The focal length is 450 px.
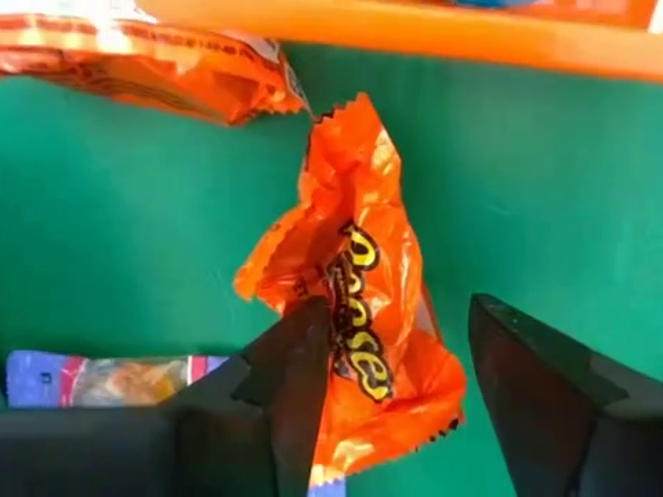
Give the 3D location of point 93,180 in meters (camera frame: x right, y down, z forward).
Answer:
(-0.061, -0.018, 0.118)

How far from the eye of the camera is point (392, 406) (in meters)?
0.098

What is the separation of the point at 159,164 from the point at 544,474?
10.7 centimetres

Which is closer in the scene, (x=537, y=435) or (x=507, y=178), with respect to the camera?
(x=537, y=435)

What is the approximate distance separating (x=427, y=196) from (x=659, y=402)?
6.5 cm

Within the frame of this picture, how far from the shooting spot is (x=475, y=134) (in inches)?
4.10

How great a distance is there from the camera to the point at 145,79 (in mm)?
90

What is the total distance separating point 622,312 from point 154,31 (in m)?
0.125

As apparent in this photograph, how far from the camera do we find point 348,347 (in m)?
0.097

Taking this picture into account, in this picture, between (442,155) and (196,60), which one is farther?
(442,155)

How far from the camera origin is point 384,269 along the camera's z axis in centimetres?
9.3

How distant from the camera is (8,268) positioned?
12.8 cm

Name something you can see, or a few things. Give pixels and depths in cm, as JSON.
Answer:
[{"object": "orange wrapped sweet", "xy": [354, 325], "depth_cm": 9.6}, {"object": "purple-blue packet", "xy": [107, 376], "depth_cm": 12.9}]

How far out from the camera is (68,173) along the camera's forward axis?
0.387 ft

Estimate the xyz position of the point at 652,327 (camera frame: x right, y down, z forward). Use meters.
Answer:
(0.084, 0.021, 0.113)

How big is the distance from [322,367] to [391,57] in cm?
7.0

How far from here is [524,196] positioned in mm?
107
